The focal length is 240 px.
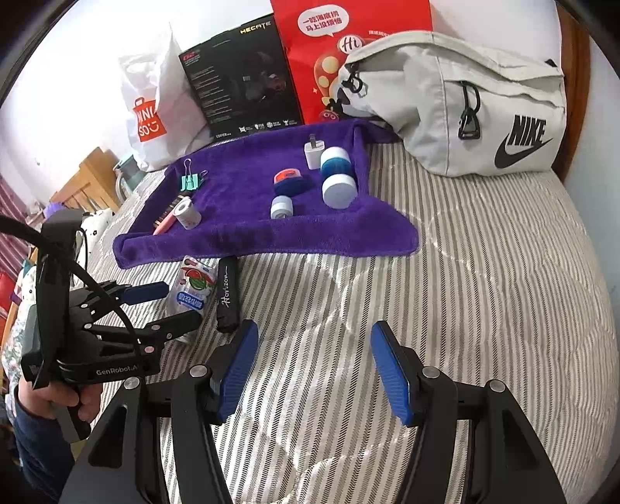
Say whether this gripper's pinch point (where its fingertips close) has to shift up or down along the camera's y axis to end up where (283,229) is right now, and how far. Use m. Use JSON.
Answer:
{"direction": "up", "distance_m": 0.067}

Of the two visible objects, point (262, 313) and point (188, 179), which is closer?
point (262, 313)

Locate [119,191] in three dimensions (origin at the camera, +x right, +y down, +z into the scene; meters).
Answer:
(-0.540, -0.199, 0.471)

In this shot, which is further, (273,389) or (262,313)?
(262,313)

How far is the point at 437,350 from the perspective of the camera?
0.498 feet

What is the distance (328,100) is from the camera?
31.6cm

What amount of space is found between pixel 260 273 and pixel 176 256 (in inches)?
4.72

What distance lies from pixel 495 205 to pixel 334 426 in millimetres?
276

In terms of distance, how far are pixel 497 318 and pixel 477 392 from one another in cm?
12.6

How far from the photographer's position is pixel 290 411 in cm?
14.8

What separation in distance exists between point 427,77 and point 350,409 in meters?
0.303

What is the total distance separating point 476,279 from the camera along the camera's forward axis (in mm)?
175

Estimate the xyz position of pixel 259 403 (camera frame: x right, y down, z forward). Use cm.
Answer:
(-4.2, 10.5, 15.5)

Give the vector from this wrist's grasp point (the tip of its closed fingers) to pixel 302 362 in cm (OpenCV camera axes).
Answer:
(-1.1, 3.8, 3.9)

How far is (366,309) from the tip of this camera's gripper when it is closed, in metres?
0.067

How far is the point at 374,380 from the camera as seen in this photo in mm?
151

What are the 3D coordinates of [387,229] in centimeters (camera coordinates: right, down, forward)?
(6.2, -3.0, 19.6)

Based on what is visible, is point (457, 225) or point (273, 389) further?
point (457, 225)

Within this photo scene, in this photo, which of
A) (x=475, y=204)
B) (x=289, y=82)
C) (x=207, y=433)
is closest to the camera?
(x=207, y=433)

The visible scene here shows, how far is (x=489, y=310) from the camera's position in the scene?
0.513ft

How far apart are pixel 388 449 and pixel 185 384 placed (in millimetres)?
137

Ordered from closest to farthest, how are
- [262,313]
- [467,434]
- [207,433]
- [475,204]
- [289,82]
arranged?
[207,433] < [467,434] < [262,313] < [475,204] < [289,82]

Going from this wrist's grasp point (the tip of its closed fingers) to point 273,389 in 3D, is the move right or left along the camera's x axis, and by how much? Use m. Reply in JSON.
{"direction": "left", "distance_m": 0.033}

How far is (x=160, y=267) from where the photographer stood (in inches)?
10.30

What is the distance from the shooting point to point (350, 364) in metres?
0.161

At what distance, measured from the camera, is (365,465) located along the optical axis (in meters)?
0.116

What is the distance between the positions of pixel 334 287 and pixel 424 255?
8.6 cm
